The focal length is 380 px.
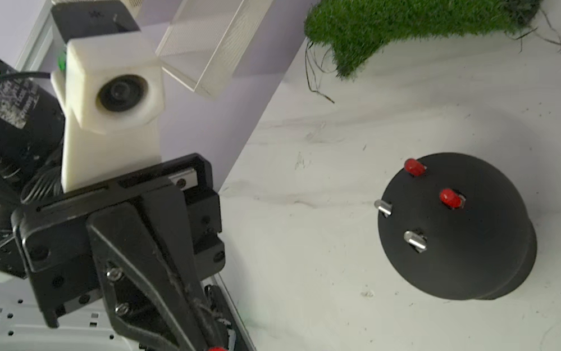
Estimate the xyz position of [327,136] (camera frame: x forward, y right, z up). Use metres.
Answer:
(0.596, 0.072, 0.058)

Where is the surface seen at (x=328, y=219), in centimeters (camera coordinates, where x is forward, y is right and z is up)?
(53.8, 6.5, -5.6)

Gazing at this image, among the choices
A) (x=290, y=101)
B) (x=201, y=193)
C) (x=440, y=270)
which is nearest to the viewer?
(x=201, y=193)

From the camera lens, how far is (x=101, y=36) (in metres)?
0.144

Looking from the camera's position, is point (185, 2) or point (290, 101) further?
point (290, 101)

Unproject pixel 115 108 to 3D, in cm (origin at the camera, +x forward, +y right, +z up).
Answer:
(15.3, -6.9, 2.6)

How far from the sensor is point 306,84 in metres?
0.684

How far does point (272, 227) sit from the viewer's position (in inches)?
24.44

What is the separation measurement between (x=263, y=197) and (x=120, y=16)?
0.523m

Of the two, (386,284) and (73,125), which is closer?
(73,125)

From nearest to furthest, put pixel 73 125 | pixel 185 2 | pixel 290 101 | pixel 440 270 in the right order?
1. pixel 73 125
2. pixel 440 270
3. pixel 185 2
4. pixel 290 101

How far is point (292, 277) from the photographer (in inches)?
21.67

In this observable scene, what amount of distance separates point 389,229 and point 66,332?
39.2cm

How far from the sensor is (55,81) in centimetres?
15.6

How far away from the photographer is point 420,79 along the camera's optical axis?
503 millimetres

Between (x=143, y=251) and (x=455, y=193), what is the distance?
232mm

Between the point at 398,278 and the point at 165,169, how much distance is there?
315 millimetres

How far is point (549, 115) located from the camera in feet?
1.233

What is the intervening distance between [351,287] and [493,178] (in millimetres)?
220

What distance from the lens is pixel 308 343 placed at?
491mm

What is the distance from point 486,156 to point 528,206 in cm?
6.4

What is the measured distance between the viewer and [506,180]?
1.036 ft

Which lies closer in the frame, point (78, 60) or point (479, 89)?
point (78, 60)
